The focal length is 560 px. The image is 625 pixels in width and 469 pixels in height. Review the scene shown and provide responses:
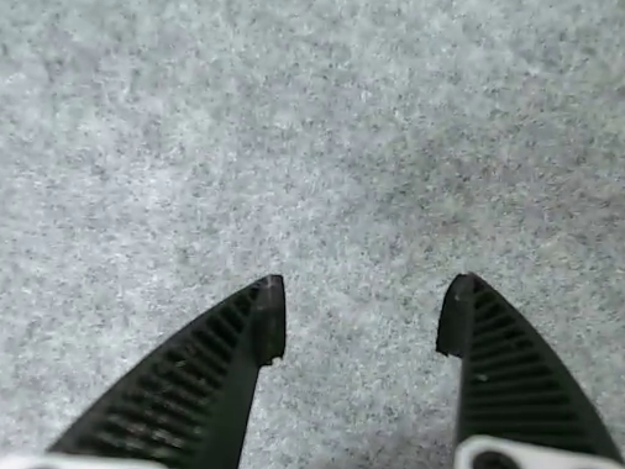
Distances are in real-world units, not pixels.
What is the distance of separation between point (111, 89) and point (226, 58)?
33 mm

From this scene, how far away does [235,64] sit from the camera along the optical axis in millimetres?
151

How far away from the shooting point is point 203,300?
6.74 inches

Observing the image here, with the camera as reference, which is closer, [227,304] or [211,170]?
[227,304]

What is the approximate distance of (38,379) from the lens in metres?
0.179

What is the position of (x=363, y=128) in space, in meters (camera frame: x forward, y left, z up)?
(0.156, -0.014, 0.030)

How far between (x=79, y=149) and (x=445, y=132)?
10.3 cm

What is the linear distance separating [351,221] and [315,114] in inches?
1.29

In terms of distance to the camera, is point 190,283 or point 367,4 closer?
point 367,4

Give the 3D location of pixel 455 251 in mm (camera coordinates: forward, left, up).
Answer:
(167, -42, -5)

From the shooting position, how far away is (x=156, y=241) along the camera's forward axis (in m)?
0.166

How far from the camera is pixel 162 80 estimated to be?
0.499ft

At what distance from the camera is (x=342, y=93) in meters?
0.153

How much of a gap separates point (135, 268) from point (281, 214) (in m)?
0.047

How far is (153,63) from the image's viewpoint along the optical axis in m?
0.151

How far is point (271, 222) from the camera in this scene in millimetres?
164

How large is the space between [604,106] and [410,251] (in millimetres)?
66

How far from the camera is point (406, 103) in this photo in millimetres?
154

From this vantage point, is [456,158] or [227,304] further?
[456,158]

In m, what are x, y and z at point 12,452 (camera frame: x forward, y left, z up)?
(0.186, 0.097, -0.071)

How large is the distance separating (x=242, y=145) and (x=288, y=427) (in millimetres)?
92

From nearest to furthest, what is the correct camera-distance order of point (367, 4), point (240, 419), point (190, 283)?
point (240, 419), point (367, 4), point (190, 283)

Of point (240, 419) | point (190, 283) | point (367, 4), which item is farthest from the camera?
point (190, 283)
